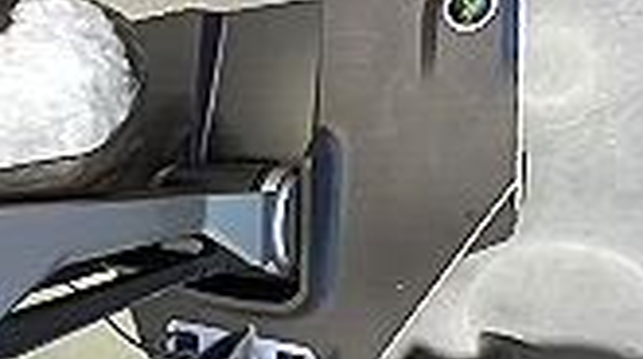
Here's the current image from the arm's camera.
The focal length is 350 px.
Query: From the viewpoint of this shot, is the spot at (142, 282) under 40 cm away? Write 1 for yes and 0 for no.
Result: 1
Query: From the viewpoint of this shot, is the spot at (157, 158) under 20 cm away? Write 1 for yes and 0 for no.
Result: 0
Query: From the viewpoint of this shot, is the spot at (574, 13) under 40 cm away? Write 1 for yes and 0 for no.
Result: 0
Query: From the viewpoint of this shot, is the spot at (586, 79) under 100 cm away? Write 1 for yes and 0 for no.
Result: 1
Query: From the viewpoint of this shot, is the spot at (290, 298) under 30 cm away? Write 1 for yes and 0 for no.
Result: 0
Query: From the viewpoint of this shot, is the spot at (512, 165) under 60 cm away? Write 1 for yes and 0 for no.
Result: 1
